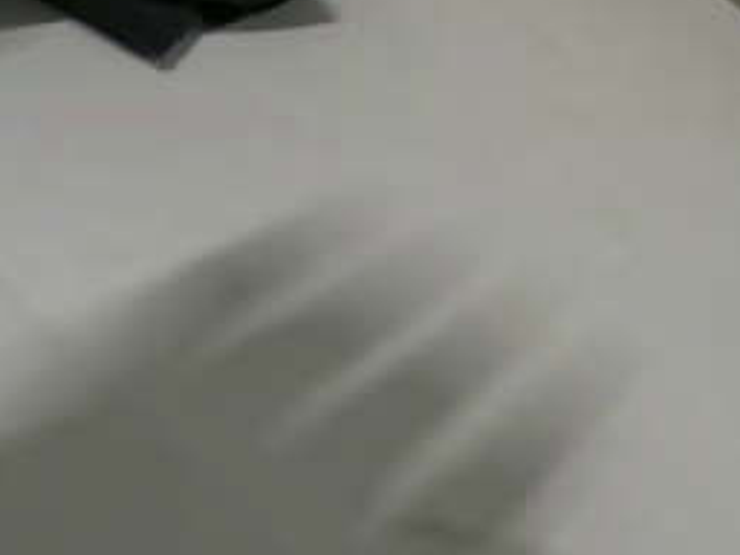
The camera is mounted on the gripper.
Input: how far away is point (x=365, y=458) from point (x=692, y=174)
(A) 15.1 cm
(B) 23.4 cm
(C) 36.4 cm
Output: B
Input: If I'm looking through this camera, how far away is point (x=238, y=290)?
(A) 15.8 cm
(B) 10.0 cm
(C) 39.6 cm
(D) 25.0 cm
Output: D
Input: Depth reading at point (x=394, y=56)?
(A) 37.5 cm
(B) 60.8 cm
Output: A
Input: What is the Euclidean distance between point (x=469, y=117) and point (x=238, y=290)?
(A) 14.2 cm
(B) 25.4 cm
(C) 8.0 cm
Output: A
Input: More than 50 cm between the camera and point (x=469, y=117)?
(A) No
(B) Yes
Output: A
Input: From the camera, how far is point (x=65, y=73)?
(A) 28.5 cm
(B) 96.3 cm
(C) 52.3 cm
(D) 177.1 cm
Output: A
